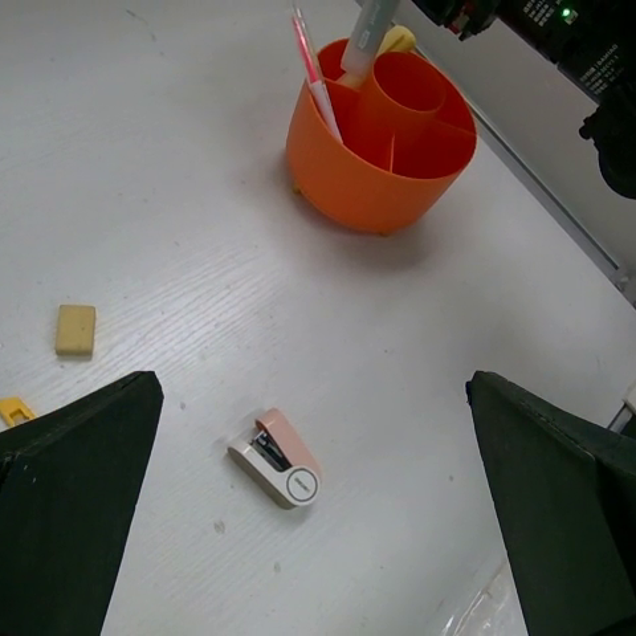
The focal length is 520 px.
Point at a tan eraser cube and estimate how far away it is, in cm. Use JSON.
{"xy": [76, 318], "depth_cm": 34.4}
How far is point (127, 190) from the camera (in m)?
0.41
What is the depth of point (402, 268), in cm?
47.1
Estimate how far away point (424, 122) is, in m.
0.40
